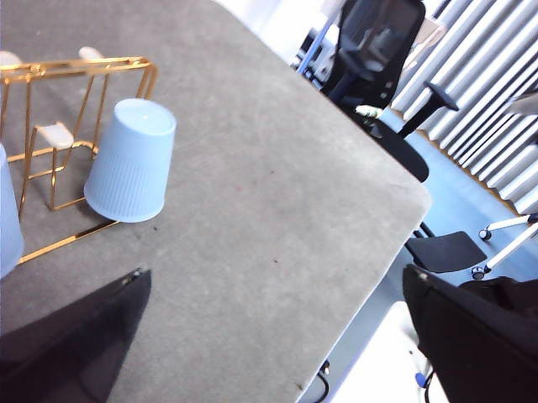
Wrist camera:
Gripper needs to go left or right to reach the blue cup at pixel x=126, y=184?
left
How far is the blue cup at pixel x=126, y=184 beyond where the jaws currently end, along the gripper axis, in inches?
around 9.8 inches
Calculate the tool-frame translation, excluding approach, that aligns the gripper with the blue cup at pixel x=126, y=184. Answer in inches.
left: 5.7 inches and down: 1.7 inches
